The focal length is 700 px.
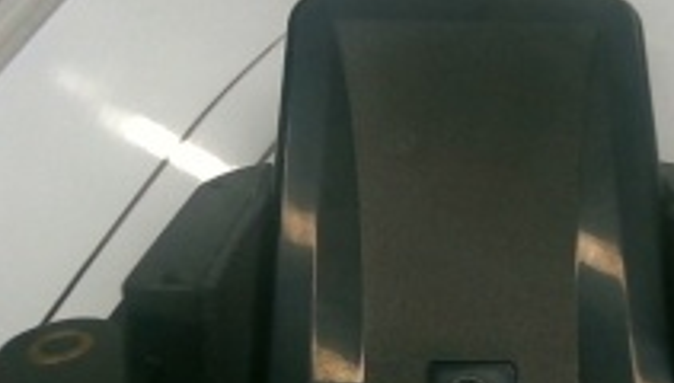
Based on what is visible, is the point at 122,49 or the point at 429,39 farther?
the point at 122,49

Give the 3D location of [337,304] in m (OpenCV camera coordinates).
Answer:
(0.000, 0.013, 0.077)

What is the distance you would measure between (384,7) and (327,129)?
0.019 metres

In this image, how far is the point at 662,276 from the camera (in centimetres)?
7.6

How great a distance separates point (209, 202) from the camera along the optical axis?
0.287ft

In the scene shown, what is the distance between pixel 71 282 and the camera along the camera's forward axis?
0.124 meters

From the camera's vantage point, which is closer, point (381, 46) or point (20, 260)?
point (381, 46)

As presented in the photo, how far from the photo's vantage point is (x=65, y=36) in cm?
14.3

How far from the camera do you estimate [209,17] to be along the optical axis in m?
0.140

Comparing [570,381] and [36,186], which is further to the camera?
[36,186]

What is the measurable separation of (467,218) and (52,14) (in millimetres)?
105

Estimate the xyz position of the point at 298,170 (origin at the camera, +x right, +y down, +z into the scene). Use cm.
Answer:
(-0.4, -0.2, 8.5)

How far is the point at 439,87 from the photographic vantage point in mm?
86

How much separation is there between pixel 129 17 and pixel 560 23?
0.290ft

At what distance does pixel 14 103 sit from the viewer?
0.460 feet

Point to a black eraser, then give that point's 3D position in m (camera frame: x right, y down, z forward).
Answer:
(467, 304), at (0.015, 0.013, 0.075)

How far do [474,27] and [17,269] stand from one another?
3.53 inches

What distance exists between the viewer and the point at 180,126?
13.2cm
